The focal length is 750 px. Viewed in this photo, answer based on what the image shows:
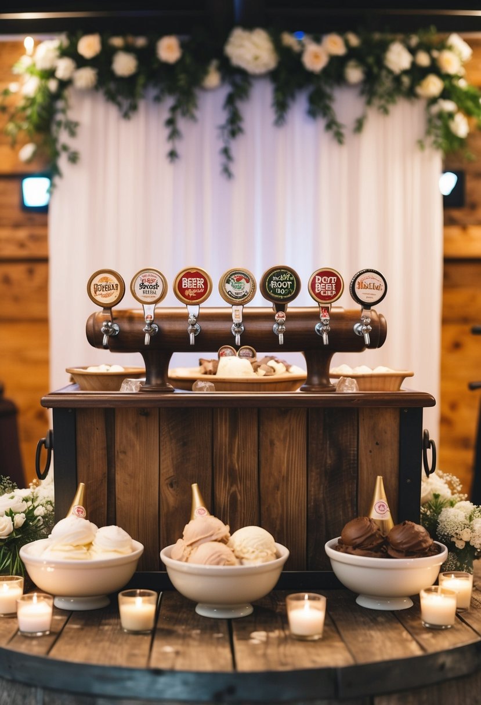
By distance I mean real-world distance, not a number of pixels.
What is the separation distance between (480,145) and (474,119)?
0.57 feet

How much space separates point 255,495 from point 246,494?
22 mm

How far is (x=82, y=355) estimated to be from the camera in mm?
4363

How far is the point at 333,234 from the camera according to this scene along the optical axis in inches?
172

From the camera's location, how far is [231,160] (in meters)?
4.29

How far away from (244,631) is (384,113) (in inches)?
135

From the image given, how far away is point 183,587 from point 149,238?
119 inches

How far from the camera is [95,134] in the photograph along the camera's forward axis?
4.33m

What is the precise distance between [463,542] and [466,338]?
285cm

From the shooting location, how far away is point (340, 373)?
2.21m

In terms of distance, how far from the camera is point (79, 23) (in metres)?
4.29

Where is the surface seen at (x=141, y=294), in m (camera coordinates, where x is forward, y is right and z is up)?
(1.90, -0.25, 0.15)

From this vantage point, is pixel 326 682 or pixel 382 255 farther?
pixel 382 255

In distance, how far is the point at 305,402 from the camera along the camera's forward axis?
1.86m

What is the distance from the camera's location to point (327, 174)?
4.34 meters

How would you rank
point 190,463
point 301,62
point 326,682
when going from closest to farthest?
1. point 326,682
2. point 190,463
3. point 301,62

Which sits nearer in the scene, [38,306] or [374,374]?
[374,374]

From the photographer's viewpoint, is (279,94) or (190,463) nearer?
(190,463)

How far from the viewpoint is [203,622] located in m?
1.62

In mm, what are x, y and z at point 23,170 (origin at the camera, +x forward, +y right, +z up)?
(4586, -1330, 1115)

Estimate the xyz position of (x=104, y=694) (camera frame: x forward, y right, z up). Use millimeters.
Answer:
(1386, -252, -634)

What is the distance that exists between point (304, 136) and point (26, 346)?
2.13 meters

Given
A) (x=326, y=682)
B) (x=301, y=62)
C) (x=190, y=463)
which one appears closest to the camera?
(x=326, y=682)
